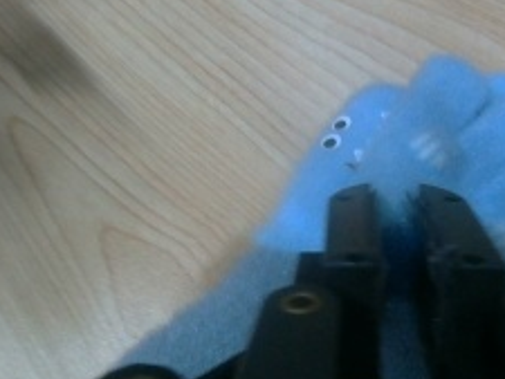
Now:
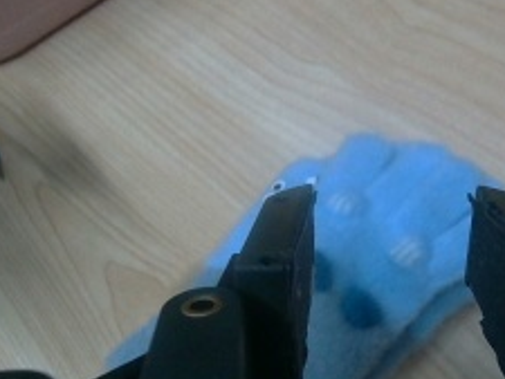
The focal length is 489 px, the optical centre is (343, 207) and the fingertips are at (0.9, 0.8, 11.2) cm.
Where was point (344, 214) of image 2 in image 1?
[435, 165]
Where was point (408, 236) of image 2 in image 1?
out of view
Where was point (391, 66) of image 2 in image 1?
out of view
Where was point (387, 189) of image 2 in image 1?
[487, 143]
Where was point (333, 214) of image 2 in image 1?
[419, 162]
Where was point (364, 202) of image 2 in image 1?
[460, 156]
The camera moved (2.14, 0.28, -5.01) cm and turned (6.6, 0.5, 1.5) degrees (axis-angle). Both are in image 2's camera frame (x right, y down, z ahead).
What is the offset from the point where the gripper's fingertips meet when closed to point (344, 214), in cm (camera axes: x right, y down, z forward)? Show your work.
In image 1: (435, 165)
Lens distortion: small
Without the rotation = (435, 165) rotated by (-6.6, -0.5, -1.5) degrees = (430, 219)
Shift in x = 430 - 344 = 86 px
Pixels from centre = 430 - 343 = 87 px
Depth = (focal length * move right - pixels from centre * move ahead) / shift = (489 * 2.14 - 87 * (-5.01)) / 86 = (1046.46 - (-435.87)) / 86 = 1482.33 / 86 = 17.2 cm
Right of the camera = (x - centre x) * depth / focal length = (344 - 343) * 17.2 / 489 = 0.0 cm
Down from the camera = (y - centre y) * depth / focal length = (214 - 207) * 17.2 / 489 = 0.2 cm
Offset = (right, down, depth) - fingertips = (0.0, 0.2, 17.2) - (0.9, 0.8, 11.2) = (-0.9, -0.6, 6.0) cm
Would closing now pinch that exact spot? no
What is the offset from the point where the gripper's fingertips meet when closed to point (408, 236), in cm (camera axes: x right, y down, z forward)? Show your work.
In image 1: out of view, so can't triangulate
Depth by eye ~ 17.4 cm
Right of the camera = (x - centre x) * depth / focal length = (408 - 343) * 17.4 / 489 = 2.3 cm
Down from the camera = (y - centre y) * depth / focal length = (236 - 207) * 17.4 / 489 = 1.0 cm
Offset = (right, down, depth) - fingertips = (2.3, 1.0, 17.4) - (0.9, 0.8, 11.2) = (1.4, 0.2, 6.2) cm
Would closing now pinch that exact spot? no
